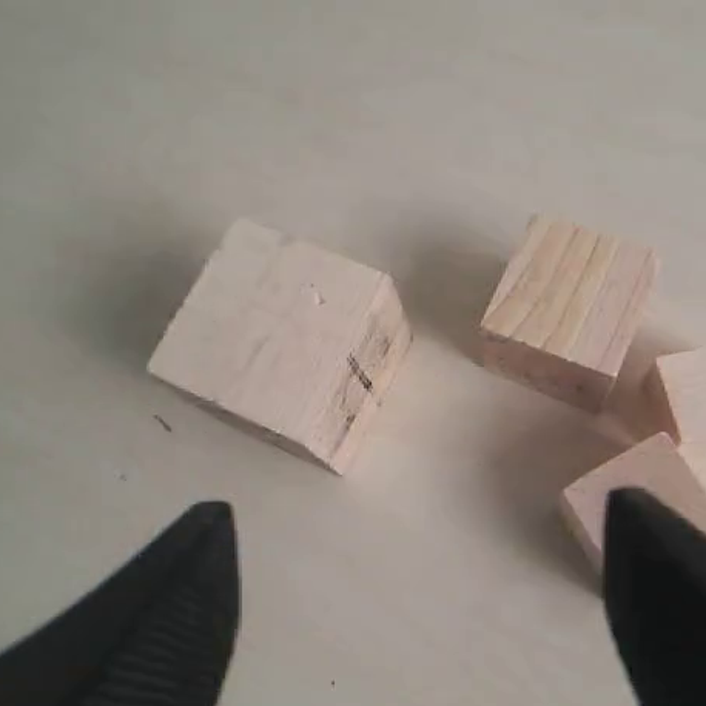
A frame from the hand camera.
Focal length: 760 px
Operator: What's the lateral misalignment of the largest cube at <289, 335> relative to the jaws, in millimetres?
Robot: left: 49 mm
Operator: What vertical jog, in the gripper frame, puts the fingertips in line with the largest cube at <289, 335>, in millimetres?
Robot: down: 36 mm
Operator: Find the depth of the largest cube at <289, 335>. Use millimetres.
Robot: 318 mm
